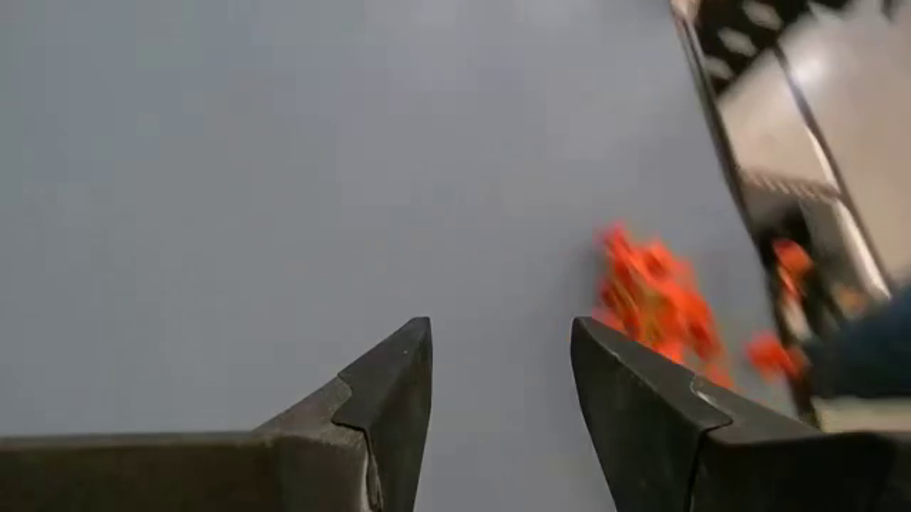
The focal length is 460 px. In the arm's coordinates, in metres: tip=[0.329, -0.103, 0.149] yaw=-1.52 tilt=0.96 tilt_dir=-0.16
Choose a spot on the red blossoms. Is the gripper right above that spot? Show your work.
Red blossoms: at (655, 297)
Going straight down, the gripper lands at: (398, 455)
Error right in the picture ≈ 0.122 m
Error up in the picture ≈ 0.075 m
Picture right, in the arm's axes = (cos(yaw), sin(yaw)) = (cos(-1.52), sin(-1.52)) = (0.051, -0.999)
Picture up, in the arm's axes = (-sin(yaw), cos(yaw)) = (0.999, 0.051)
Move = error right × picture right + error up × picture up = 0.122 × (0.051, -0.999) + 0.075 × (0.999, 0.051) = (0.081, -0.118) m
Goal = tip + move = (0.329, -0.103) + (0.081, -0.118) = (0.410, -0.221) m
Distance to move = √(0.081² + (-0.118)²) = 0.143 m
Lined up (within 0.02 m)? 0.143 ≥ 0.02, so no
